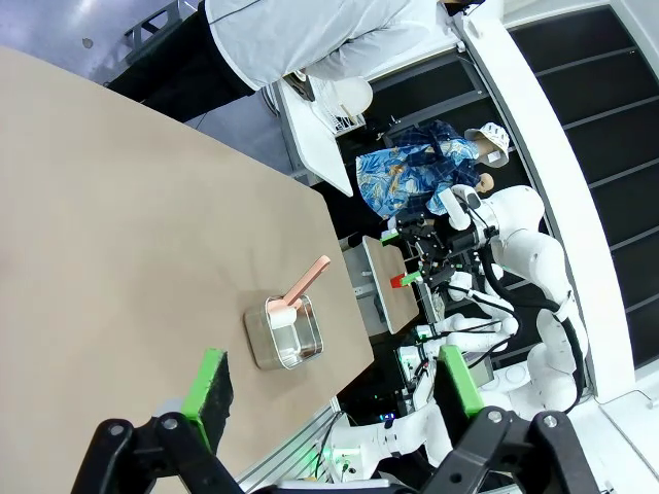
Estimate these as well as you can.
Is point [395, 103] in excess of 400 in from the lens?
no

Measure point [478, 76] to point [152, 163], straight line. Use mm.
4726 mm

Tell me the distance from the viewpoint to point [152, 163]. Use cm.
52.4 cm

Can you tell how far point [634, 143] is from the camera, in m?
3.228 m

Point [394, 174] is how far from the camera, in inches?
77.4 in

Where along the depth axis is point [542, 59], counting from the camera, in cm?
364.1 cm

